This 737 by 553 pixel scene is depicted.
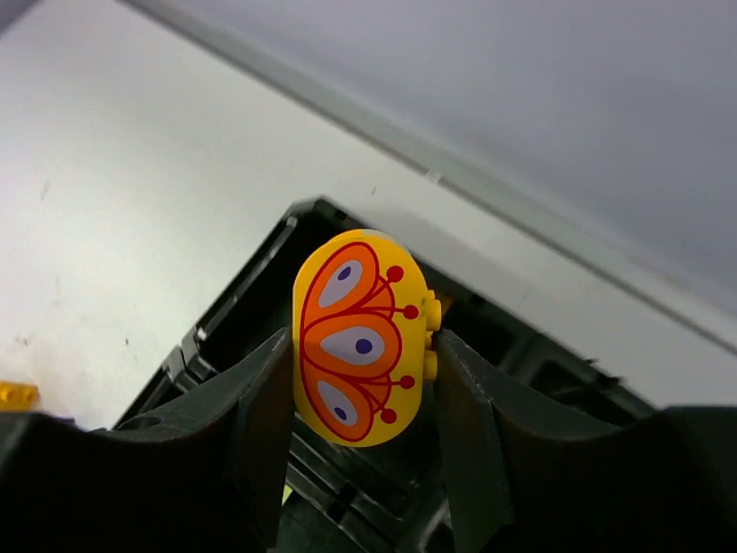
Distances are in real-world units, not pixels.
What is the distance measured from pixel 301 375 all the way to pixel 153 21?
457mm

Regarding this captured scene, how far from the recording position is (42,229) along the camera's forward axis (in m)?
0.373

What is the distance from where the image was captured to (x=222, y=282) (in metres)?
0.337

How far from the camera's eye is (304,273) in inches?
5.29

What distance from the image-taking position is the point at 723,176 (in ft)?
0.712

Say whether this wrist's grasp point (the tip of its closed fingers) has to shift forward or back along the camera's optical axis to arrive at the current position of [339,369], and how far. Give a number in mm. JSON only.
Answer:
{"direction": "back", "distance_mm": 19}

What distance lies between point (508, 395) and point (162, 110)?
0.413 metres

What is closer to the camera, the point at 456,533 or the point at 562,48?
the point at 456,533

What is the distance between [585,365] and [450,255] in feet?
0.441

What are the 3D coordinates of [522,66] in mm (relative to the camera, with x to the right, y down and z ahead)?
(84, -110, 238)

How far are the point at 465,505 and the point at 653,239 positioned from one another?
10.60 inches

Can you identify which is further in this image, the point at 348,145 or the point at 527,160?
the point at 348,145

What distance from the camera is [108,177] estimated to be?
1.255ft

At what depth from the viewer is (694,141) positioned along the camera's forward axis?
0.210m

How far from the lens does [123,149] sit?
1.284 ft

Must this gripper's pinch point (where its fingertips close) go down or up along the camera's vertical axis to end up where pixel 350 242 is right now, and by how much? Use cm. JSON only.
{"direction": "up", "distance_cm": 3.0}

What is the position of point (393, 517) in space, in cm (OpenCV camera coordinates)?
(1.3, 10.9, 20.2)

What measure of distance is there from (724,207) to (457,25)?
0.169m

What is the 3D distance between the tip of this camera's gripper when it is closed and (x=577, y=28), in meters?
0.169

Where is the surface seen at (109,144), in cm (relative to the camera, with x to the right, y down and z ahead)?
(-22.3, -11.4, 39.5)

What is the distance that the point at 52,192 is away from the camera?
1.261ft

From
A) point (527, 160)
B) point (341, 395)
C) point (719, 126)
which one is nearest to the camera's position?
point (341, 395)

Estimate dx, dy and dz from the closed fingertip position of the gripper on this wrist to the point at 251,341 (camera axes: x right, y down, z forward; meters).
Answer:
(-0.078, 0.026, 0.166)

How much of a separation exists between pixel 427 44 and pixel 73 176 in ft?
1.040

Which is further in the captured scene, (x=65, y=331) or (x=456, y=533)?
(x=65, y=331)

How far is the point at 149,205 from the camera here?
14.49 inches

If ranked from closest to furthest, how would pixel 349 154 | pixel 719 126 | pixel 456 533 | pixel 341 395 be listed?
pixel 456 533 < pixel 341 395 < pixel 719 126 < pixel 349 154
